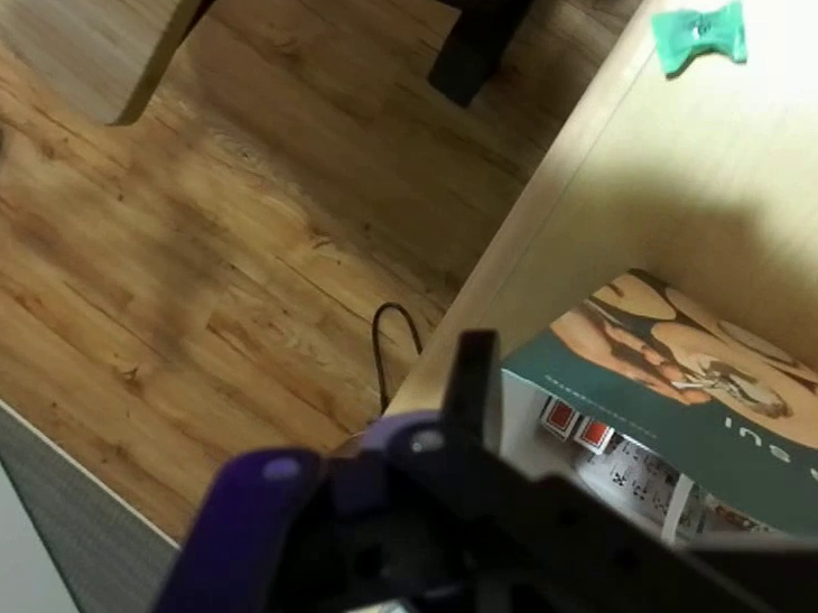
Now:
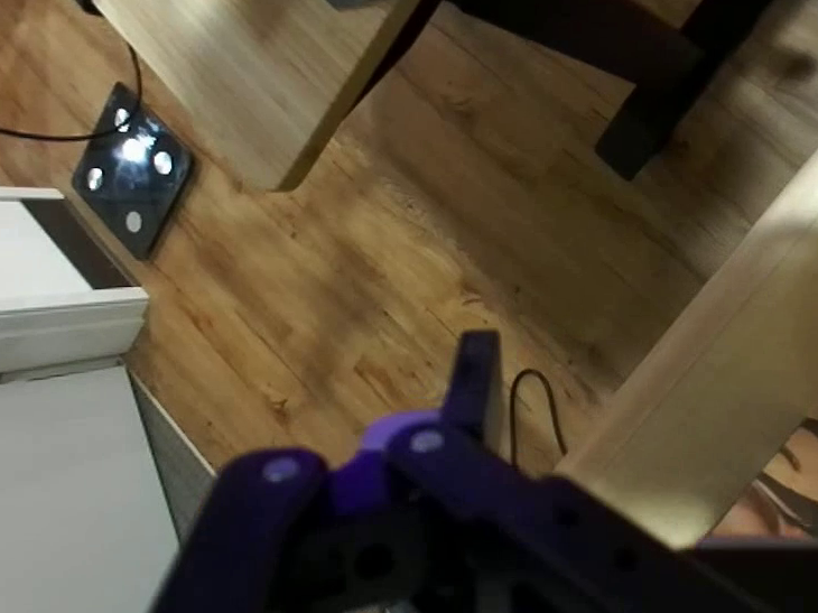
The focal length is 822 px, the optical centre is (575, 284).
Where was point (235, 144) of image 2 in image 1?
[65, 80]
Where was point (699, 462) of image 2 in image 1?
[548, 321]
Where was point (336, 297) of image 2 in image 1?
[177, 256]
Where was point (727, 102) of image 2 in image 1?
[550, 24]
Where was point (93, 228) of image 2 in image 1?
out of view
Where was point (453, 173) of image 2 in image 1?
[285, 116]
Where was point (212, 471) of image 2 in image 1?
[65, 454]
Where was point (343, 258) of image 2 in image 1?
[179, 215]
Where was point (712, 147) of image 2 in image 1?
[539, 69]
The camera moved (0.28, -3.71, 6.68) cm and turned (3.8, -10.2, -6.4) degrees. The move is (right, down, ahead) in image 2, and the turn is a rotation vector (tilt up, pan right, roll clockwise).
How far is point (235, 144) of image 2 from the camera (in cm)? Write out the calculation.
In image 1: (65, 80)
Lens distortion: small
Without the rotation = (65, 80) rotated by (-3.8, 10.2, 6.4) degrees = (275, 109)
Parallax in x = 275 - 235 = 40 px
Pixels from centre = 275 - 575 = -300 px
Depth = (focal length * move right - pixels from centre * move ahead) / parallax = (822 * 0.28 - (-300) * 6.68) / 40 = (230.16 - (-2004)) / 40 = 2234.16 / 40 = 55.9 cm
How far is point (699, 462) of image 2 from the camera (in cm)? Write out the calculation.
In image 1: (548, 321)
Lens distortion: small
Without the rotation = (548, 321) rotated by (-3.8, 10.2, 6.4) degrees = (688, 381)
Parallax in y = 381 - 462 = -81 px
Pixels from centre = 381 - 284 = 97 px
Depth = (focal length * move down - pixels from centre * move ahead) / parallax = (822 * (-3.71) - 97 * 6.68) / (-81) = (-3049.62 - 647.96) / (-81) = -3697.58 / (-81) = 45.6 cm
